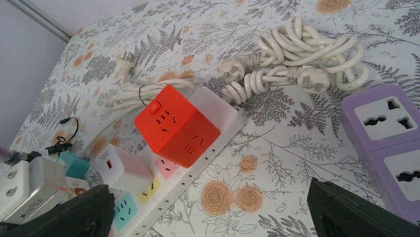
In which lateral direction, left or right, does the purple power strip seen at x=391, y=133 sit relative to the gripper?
Should be right.

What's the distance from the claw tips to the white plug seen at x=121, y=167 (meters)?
About 0.163 meters from the white plug seen at x=121, y=167.

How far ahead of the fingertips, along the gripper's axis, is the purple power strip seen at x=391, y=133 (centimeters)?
Approximately 8.6 centimeters.

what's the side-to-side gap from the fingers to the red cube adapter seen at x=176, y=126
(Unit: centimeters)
Probably 3.8 centimeters left.

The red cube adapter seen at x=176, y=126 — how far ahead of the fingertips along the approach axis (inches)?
4.3 inches or so.

